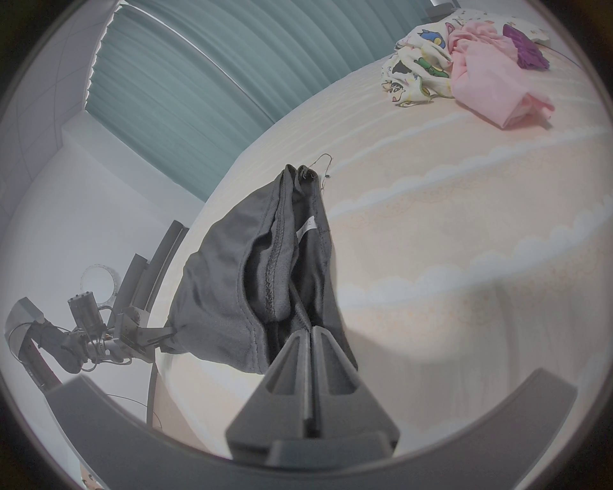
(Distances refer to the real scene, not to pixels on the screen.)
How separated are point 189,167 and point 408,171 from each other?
2402 millimetres

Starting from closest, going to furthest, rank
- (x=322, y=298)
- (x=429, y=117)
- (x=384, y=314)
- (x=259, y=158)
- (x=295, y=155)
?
(x=384, y=314) < (x=322, y=298) < (x=429, y=117) < (x=295, y=155) < (x=259, y=158)

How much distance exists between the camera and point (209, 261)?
0.671 ft

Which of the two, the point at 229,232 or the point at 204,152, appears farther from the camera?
the point at 204,152

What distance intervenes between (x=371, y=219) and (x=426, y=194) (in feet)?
0.143

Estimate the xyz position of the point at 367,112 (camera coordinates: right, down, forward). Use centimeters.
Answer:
(10.3, -22.2, 21.9)

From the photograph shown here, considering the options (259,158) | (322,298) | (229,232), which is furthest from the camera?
(259,158)

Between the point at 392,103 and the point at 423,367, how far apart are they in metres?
0.319

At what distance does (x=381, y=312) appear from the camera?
8.1 centimetres

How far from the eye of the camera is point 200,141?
1422 mm

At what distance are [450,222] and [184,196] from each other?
270.5cm

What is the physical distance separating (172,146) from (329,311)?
2.397 metres

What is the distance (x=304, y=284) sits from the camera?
0.115m

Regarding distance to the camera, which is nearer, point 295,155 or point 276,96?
point 295,155

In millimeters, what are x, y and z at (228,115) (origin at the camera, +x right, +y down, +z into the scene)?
(-730, -1229, 1214)

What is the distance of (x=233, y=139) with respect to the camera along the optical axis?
4.707ft

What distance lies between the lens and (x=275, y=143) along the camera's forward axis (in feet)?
1.646

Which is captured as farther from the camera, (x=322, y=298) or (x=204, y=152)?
(x=204, y=152)

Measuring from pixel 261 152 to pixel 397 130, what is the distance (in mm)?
571

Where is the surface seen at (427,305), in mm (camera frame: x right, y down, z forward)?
(60, 29, 68)

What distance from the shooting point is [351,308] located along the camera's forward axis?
9.3 centimetres

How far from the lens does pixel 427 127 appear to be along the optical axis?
123 mm

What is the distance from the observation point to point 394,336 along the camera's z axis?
7.1cm
